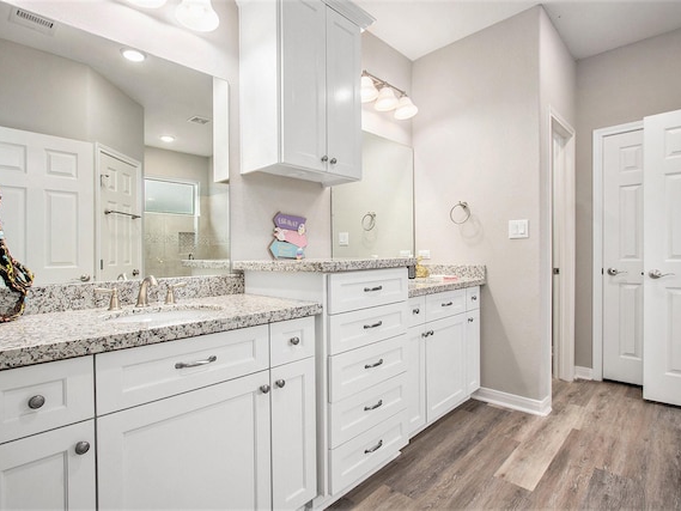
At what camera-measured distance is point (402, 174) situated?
9.74ft

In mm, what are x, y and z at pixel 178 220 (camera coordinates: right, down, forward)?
(-780, -167, 1744)

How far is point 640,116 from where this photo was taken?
2802 mm

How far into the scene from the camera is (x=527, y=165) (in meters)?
2.40

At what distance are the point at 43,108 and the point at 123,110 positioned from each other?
0.99ft

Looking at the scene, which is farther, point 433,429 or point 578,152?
point 578,152

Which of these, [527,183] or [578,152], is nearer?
[527,183]

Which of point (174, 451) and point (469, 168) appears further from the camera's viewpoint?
point (469, 168)

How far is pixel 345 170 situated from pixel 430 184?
3.75 ft

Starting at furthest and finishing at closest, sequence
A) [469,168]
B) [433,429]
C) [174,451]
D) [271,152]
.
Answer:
[469,168]
[433,429]
[271,152]
[174,451]

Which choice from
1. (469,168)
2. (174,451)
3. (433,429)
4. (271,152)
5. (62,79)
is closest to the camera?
(174,451)

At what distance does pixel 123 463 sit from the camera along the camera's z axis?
0.95 m

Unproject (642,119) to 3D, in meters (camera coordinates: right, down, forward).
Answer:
(2.32, -1.05, 2.79)

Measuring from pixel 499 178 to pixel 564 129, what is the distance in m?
0.84

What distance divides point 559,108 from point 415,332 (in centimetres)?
211

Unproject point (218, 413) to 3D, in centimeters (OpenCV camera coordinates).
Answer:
(-39, 50, 114)

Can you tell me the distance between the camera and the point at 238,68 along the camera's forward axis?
6.22 feet

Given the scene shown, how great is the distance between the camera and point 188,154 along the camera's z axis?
177 cm

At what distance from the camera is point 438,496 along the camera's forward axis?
1.59m

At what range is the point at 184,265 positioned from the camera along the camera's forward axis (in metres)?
1.72

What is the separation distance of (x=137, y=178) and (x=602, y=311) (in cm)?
344

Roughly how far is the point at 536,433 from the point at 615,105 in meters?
2.60

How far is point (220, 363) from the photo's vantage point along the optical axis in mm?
1152
